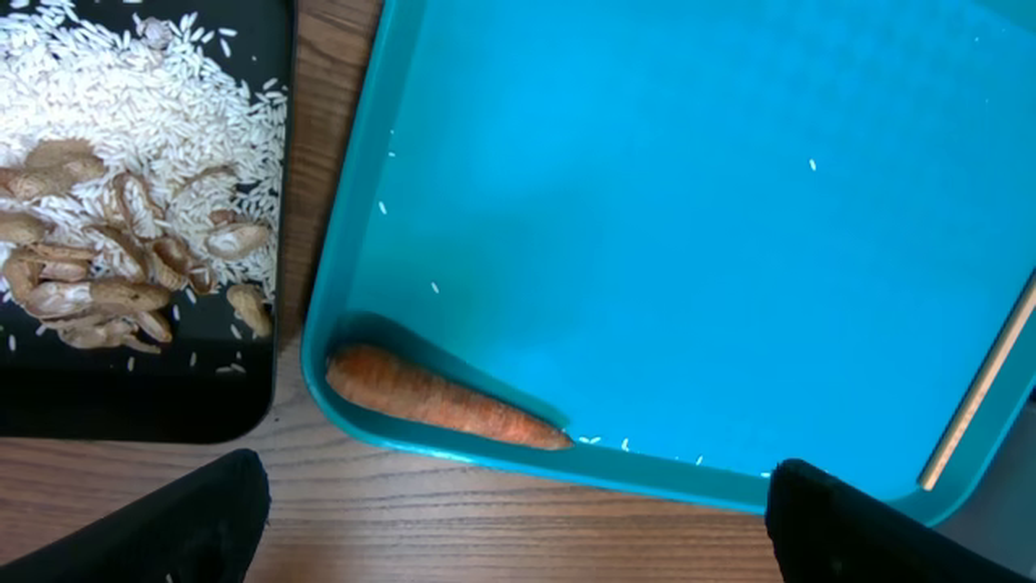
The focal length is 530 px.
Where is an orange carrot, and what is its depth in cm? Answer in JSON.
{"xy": [445, 399], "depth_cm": 24.0}
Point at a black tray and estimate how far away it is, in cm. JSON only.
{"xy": [148, 412], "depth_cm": 21.5}
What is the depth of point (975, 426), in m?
0.331
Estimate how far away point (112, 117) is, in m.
0.195
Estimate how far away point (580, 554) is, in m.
0.311
